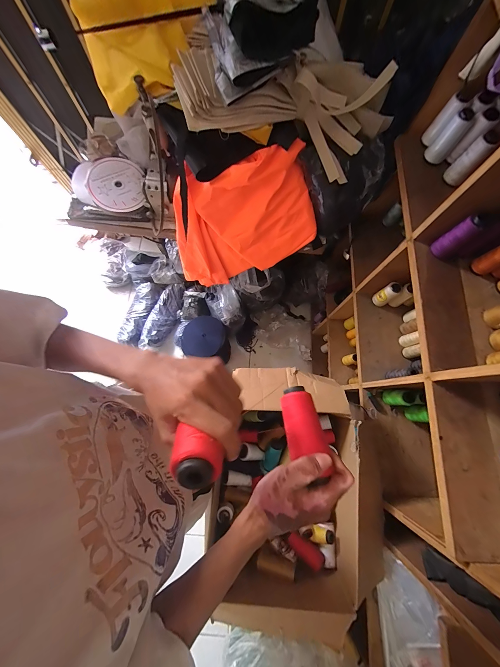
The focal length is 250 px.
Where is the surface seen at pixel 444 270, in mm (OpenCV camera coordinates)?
(469, -151, 606)

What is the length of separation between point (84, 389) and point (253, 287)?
34.54 inches

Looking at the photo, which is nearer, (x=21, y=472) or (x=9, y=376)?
(x=21, y=472)

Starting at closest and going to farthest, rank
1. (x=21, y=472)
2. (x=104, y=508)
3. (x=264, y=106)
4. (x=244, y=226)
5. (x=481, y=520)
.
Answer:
(x=21, y=472), (x=104, y=508), (x=481, y=520), (x=264, y=106), (x=244, y=226)

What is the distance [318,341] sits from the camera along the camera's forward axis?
1.474 metres

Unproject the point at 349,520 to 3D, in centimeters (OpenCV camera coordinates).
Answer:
(27.4, 51.4, 69.1)

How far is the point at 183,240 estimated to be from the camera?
3.009ft

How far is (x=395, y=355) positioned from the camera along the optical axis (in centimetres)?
86.1

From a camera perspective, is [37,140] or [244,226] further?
[37,140]

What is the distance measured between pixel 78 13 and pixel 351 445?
1221mm

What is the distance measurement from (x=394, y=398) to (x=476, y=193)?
1.764ft

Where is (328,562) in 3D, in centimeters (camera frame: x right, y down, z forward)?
(22.3, 64.9, 71.2)

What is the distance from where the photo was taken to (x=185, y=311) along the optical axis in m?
1.441

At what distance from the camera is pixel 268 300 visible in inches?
53.46

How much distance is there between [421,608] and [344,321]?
36.92 inches

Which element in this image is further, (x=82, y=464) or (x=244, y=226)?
(x=244, y=226)

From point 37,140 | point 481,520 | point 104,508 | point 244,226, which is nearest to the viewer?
point 104,508

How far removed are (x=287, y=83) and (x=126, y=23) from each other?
374 mm

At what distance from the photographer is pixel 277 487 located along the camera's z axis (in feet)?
0.943

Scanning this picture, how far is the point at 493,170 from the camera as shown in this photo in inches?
16.73

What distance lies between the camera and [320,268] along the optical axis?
1263 mm

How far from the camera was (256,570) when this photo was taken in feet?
2.217

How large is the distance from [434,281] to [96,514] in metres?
0.750
